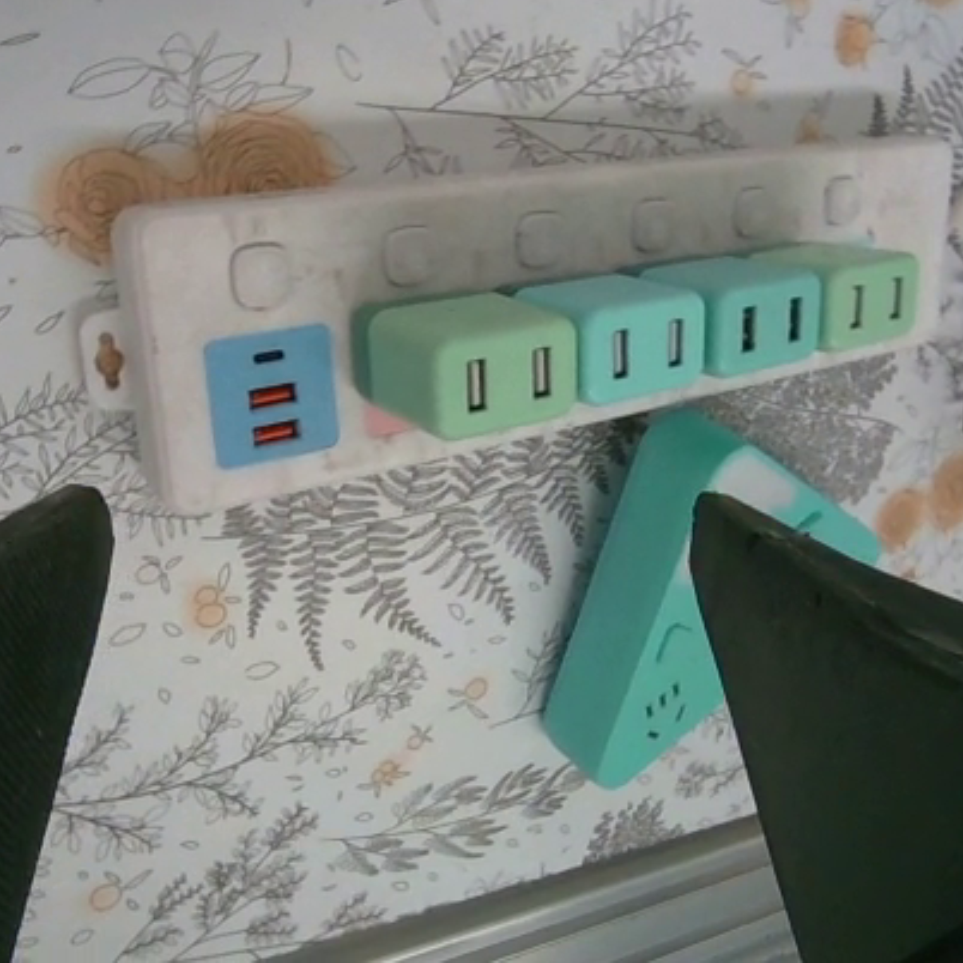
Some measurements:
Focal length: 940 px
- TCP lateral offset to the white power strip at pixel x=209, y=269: left 0.046 m
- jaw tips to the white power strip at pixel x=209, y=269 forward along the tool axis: 0.087 m
